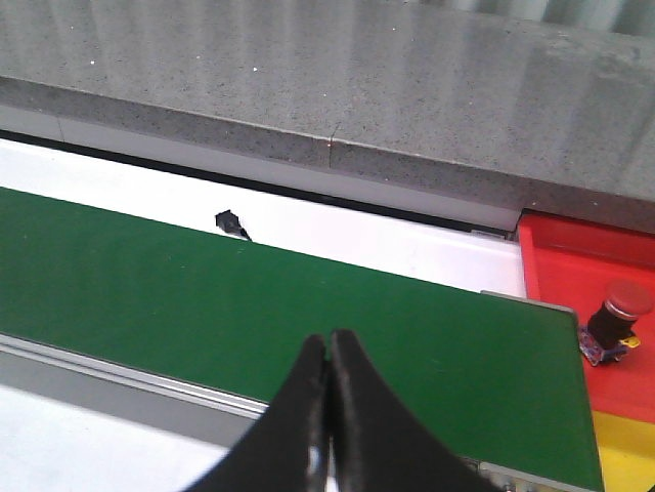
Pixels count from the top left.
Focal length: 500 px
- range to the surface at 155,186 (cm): 62.6
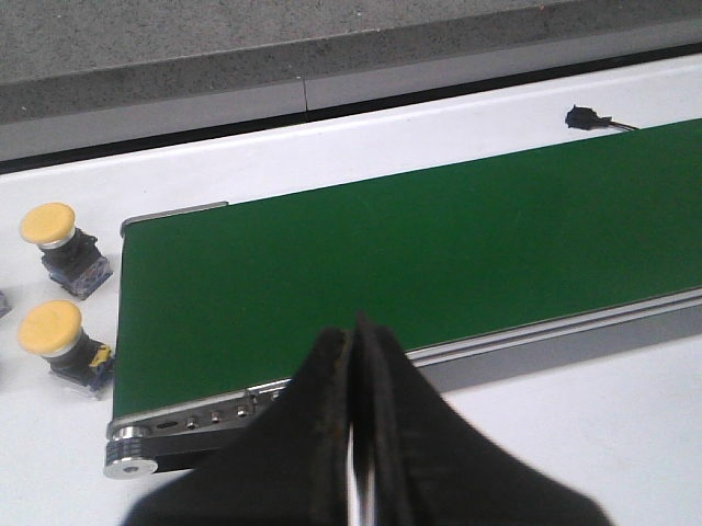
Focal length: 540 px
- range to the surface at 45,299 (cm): 43.9
